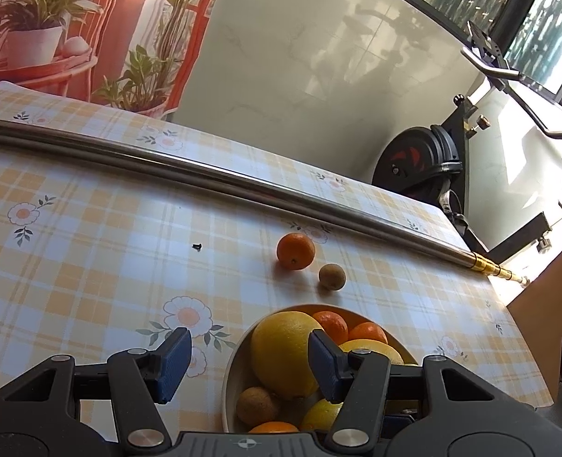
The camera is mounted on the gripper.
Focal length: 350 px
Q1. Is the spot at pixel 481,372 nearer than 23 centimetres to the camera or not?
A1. No.

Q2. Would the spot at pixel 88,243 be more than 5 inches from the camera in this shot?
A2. Yes.

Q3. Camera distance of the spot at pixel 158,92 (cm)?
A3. 102.3 centimetres.

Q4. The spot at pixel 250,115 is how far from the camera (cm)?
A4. 146.7 centimetres.

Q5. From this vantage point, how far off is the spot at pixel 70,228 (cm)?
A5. 26.3 centimetres.

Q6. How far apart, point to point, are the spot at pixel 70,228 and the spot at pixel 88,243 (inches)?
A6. 1.0 inches.

